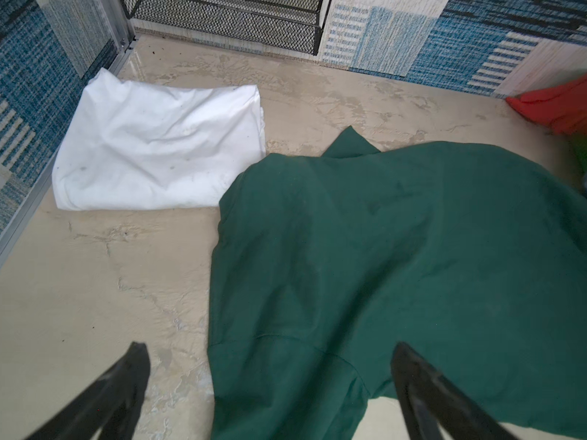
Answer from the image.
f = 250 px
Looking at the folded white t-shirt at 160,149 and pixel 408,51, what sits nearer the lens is the folded white t-shirt at 160,149.
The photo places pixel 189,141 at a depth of 36.1 cm.
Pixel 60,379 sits 24.0 cm from the camera.
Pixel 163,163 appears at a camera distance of 33.4 cm.
